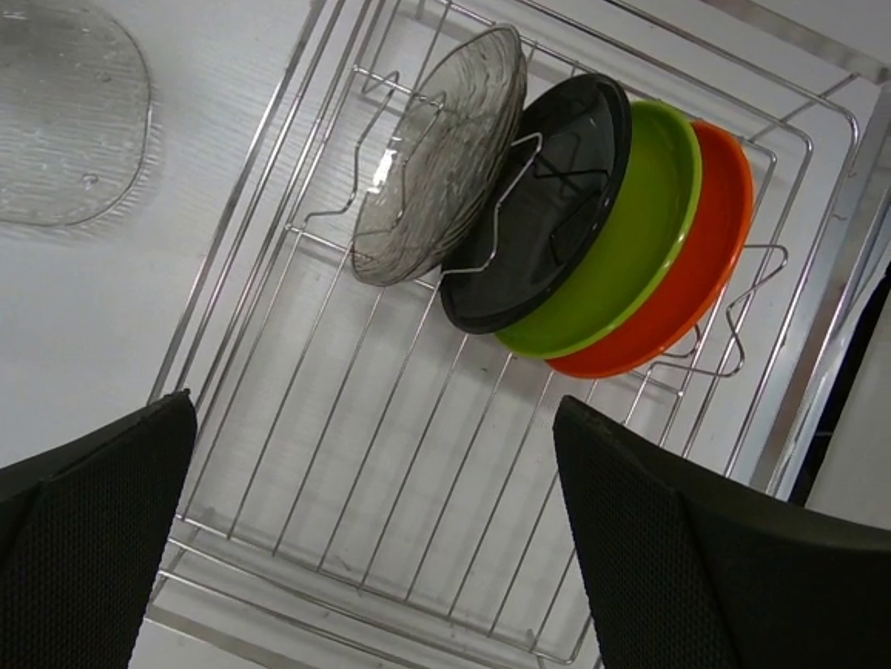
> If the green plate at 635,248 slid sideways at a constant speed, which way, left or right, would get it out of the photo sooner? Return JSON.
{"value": "right"}
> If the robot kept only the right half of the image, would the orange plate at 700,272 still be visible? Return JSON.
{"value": "yes"}
